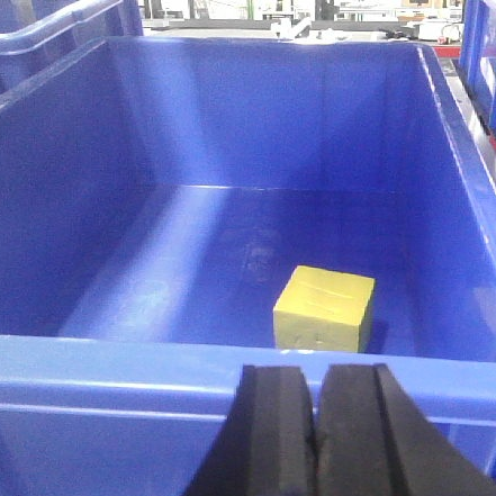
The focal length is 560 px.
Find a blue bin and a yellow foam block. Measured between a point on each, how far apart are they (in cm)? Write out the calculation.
Blue bin: at (144, 210), depth ≈ 61.0 cm
Yellow foam block: at (322, 309), depth ≈ 37.7 cm
Gap in the image plane ≈ 20.9 cm
Depth gap = 61.0 - 37.7 = 23.3 cm
Total distance = √(gap in the image plane² + depth gap²) = √(20.9² + 23.3²) = 31.3 cm
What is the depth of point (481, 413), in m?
0.192
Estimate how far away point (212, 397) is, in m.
0.192
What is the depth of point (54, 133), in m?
0.476
